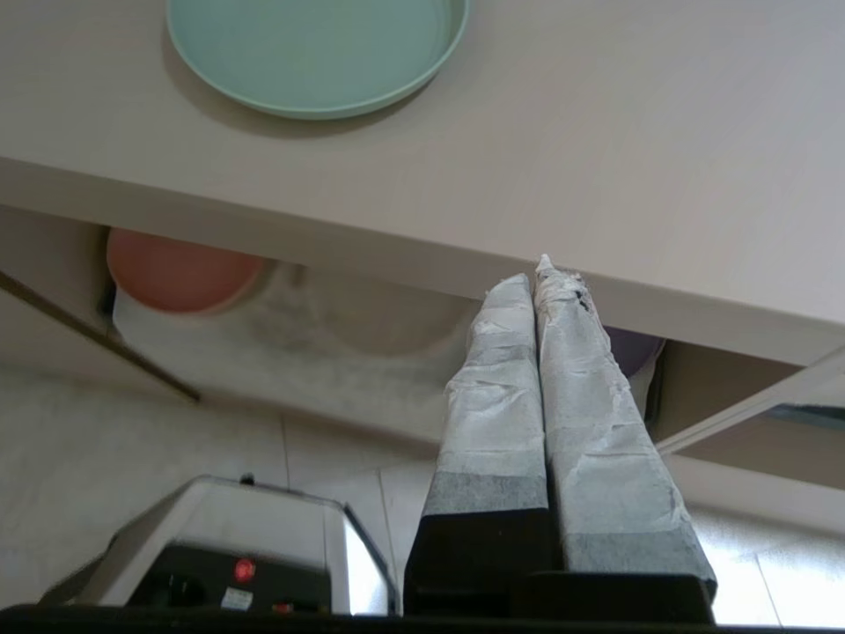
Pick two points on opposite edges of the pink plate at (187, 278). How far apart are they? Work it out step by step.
Physical size ≈ 17.5 cm
Opposite edges: (106, 262), (245, 290)
Size in the image = √((245 − 106)² + (290 − 262)²) = 142 px
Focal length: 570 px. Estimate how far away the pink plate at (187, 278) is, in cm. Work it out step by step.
Distance from the camera = focal length × physical size ÷ size in the image = 570 × 17.5 ÷ 142 = 70.2 cm
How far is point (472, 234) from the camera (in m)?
0.331
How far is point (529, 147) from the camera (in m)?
0.356
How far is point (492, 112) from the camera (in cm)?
36.3
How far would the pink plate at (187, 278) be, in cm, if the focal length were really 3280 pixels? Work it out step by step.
Distance from the camera = focal length × physical size ÷ size in the image = 3280 × 17.5 ÷ 142 = 404.2 cm
